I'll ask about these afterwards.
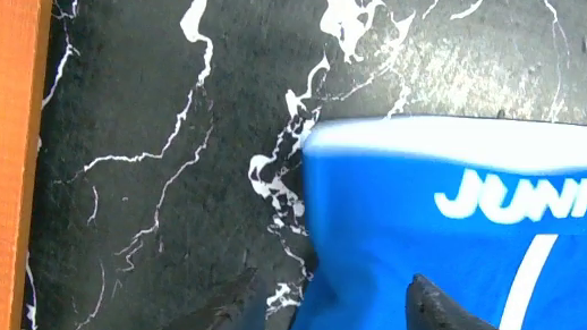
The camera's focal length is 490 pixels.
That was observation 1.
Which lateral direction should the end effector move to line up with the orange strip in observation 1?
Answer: left
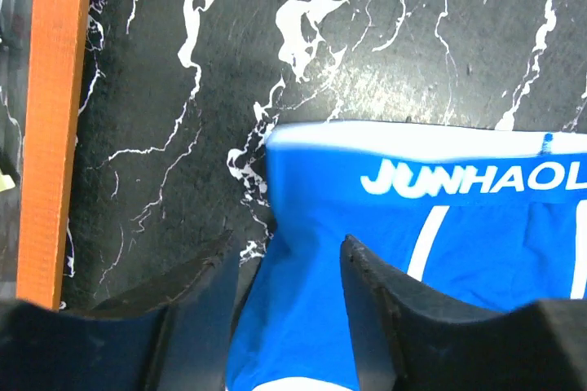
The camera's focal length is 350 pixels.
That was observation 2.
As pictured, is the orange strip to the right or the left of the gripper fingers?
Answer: left
